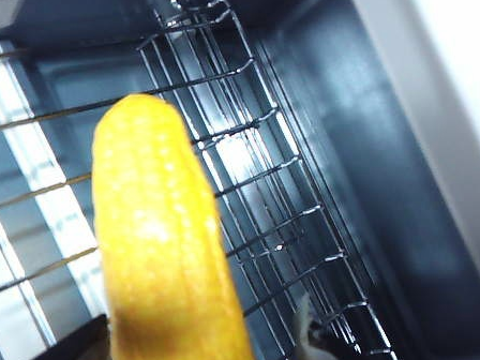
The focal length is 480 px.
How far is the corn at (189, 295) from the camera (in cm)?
13.0
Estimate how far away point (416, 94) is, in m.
0.081
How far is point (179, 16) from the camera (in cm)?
25.2
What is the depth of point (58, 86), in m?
0.215
